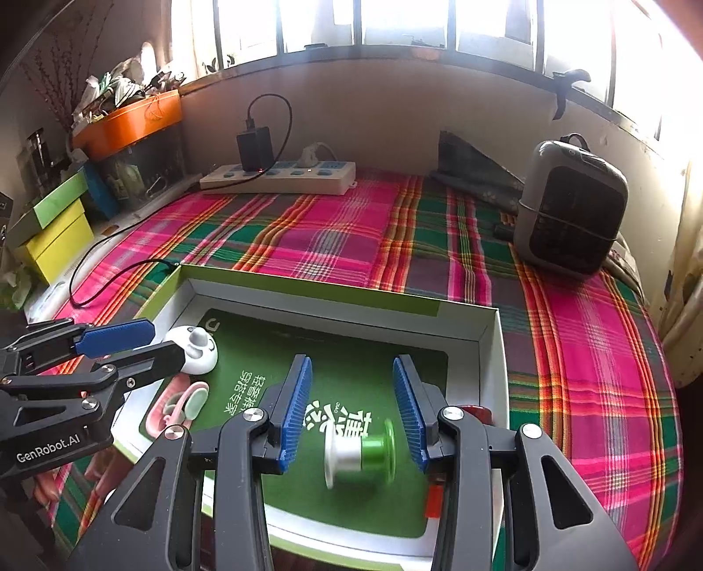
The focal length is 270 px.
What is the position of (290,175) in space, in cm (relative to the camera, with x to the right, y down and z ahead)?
(-8.3, -16.9, 35.1)

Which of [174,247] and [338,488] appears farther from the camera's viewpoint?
[174,247]

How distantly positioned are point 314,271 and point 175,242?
0.204 meters

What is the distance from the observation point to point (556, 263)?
217 millimetres

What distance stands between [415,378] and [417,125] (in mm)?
388

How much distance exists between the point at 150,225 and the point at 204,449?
1.364 feet

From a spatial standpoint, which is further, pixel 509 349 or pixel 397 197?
pixel 397 197

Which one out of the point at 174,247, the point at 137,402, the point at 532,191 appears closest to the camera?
the point at 137,402

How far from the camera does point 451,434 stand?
72 mm

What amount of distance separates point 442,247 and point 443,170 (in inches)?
7.50

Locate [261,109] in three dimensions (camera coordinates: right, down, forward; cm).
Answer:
(-15.8, -33.5, 38.4)

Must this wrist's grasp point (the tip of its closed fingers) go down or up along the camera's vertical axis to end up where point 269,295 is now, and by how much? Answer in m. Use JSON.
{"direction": "up", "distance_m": 0.037}

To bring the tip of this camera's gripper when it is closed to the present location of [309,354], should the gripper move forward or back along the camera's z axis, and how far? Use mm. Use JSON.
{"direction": "forward", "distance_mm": 46}

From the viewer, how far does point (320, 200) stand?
340 millimetres

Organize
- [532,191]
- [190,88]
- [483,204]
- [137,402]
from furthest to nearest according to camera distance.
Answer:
[190,88], [483,204], [532,191], [137,402]

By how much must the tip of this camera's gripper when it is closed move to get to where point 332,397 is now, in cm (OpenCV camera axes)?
(-1.1, 2.4, 2.5)

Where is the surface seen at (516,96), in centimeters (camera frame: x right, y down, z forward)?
(24.1, -28.8, 25.6)

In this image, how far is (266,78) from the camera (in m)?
0.343

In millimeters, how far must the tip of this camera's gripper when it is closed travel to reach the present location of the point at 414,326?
63

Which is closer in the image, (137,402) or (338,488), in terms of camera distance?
(338,488)

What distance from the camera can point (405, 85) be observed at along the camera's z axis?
0.306m

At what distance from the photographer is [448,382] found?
15.5cm

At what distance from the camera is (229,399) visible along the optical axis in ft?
0.497

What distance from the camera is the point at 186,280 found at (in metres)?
0.206

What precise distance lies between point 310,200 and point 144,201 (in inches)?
14.92

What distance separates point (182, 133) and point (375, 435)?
2.151ft

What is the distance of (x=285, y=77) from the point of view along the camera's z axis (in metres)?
0.336
